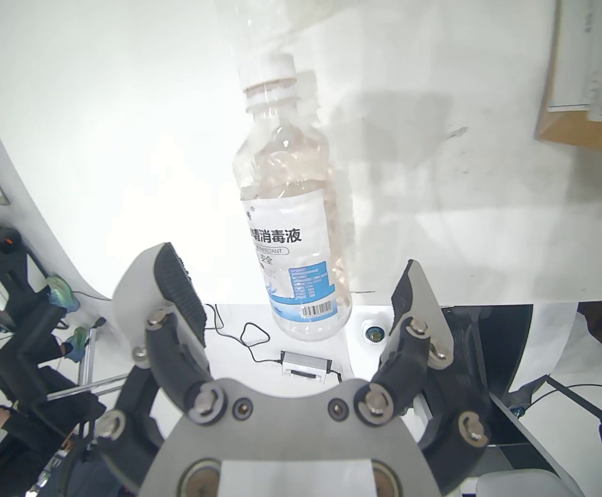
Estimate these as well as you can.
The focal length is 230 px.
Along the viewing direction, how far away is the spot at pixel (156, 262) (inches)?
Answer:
3.6
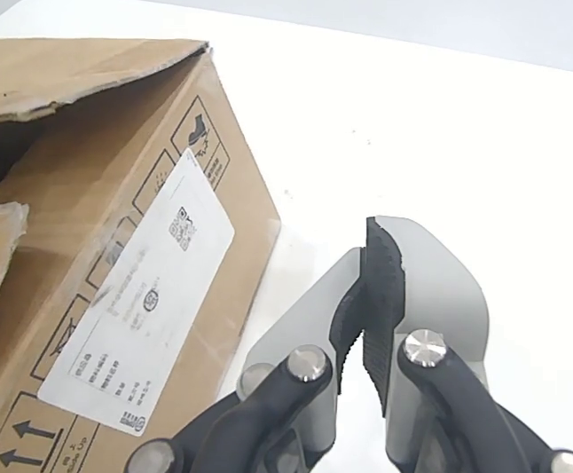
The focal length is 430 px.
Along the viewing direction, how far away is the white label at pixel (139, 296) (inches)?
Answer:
8.0
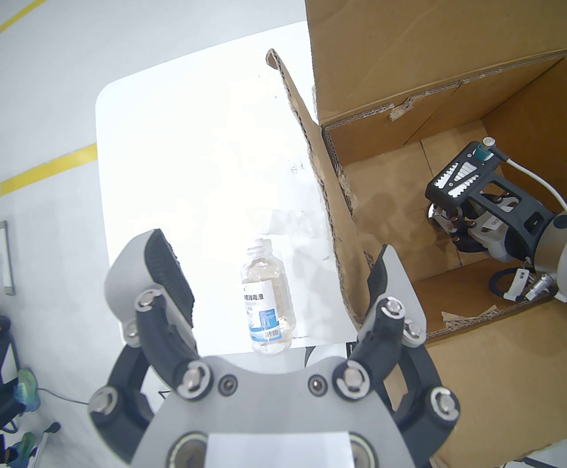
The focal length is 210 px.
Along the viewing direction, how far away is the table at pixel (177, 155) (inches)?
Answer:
15.9
